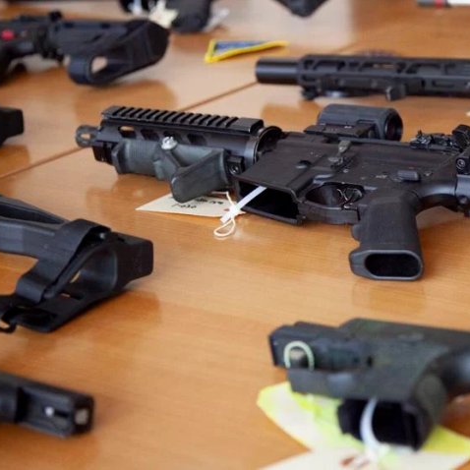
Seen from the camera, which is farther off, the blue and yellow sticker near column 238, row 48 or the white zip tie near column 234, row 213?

The blue and yellow sticker

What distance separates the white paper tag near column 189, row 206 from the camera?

1.49 m

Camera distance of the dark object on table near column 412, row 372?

1.08 m

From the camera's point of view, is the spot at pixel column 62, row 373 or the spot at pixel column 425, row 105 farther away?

The spot at pixel column 425, row 105

